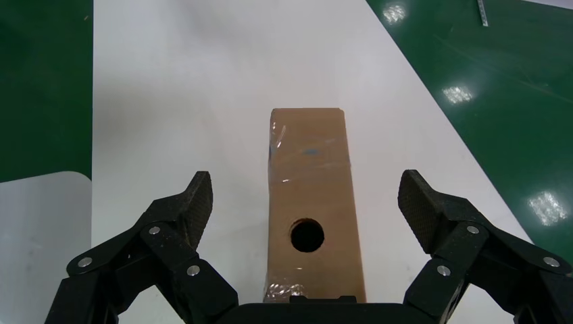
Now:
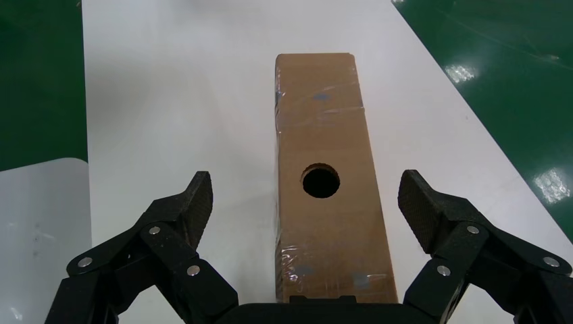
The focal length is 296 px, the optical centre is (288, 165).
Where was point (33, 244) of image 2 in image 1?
[27, 257]
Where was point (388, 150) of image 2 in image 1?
[381, 181]
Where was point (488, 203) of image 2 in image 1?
hidden
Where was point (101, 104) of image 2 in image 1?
[105, 121]
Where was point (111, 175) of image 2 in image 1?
[110, 192]
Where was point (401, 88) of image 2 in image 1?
[396, 121]
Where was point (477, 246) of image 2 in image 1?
on the gripper
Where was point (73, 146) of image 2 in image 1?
[75, 160]
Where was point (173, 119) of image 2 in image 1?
[174, 139]
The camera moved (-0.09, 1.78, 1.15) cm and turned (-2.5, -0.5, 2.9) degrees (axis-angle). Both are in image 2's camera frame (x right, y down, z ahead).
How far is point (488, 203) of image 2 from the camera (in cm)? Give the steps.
Match in image 1: hidden, so can't triangulate
Depth ≈ 35.1 cm
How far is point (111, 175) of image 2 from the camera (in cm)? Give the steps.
Match in image 1: (110, 192)
Lens distortion: small
Corrected for the turn = (110, 192) rotated by (2.5, 0.5, -2.9) degrees = (115, 188)
Parallax in y = 188 − 175 = 13 px
Pixels from centre = 188 − 165 = 23 px
Depth = (focal length × move down − pixels from centre × move ahead) ÷ parallax = (296 × 1.78 − 23 × 1.15) ÷ 13 = (526.88 − 26.45) ÷ 13 = 500.43 ÷ 13 = 38.5 cm
